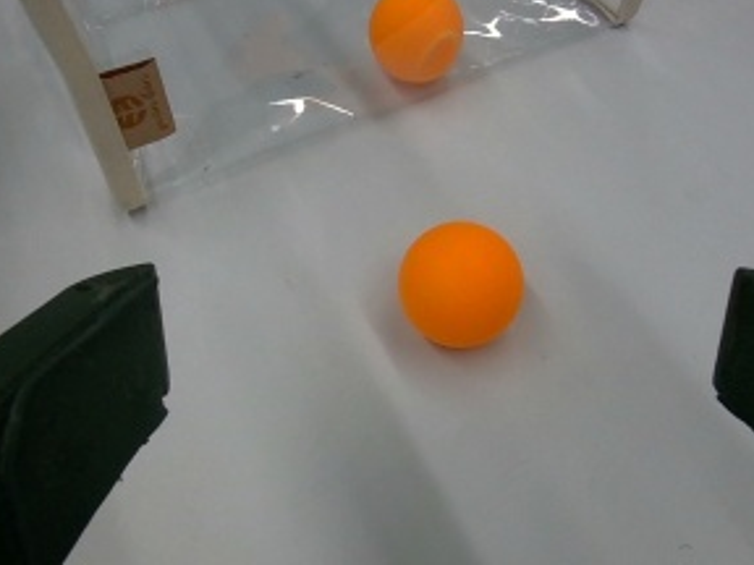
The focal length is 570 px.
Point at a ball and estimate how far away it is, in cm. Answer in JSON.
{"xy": [462, 283], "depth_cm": 16.7}
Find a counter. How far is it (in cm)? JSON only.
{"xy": [647, 173], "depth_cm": 23.2}
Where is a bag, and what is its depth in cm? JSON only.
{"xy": [270, 56], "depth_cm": 26.5}
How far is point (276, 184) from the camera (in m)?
0.23
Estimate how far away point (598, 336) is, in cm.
19.5
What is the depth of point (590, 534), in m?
0.16
